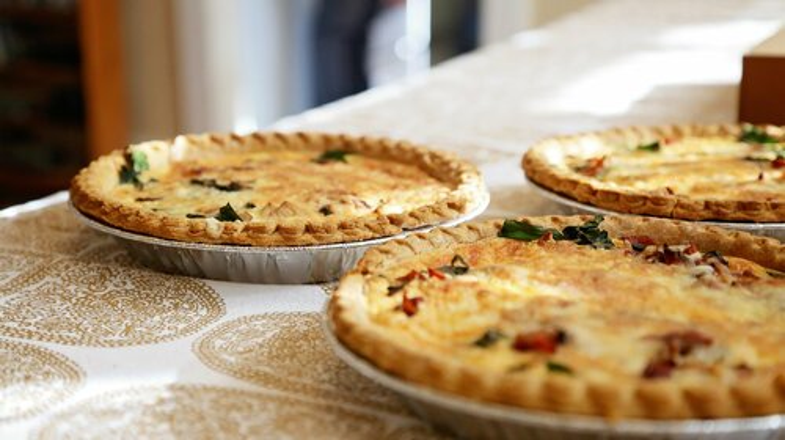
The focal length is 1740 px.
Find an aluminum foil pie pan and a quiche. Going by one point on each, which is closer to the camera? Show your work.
Aluminum foil pie pan: pixel (253, 255), depth: about 93.2 cm
Quiche: pixel (275, 189), depth: about 105.1 cm
Depths: 93.2 < 105.1
Closer to the camera: aluminum foil pie pan
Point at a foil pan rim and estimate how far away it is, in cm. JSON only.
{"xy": [272, 250], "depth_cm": 92.6}
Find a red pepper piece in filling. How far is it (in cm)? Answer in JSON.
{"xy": [539, 341], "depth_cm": 77.0}
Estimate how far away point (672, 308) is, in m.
0.821
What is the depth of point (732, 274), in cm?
86.7
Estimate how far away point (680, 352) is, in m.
0.766
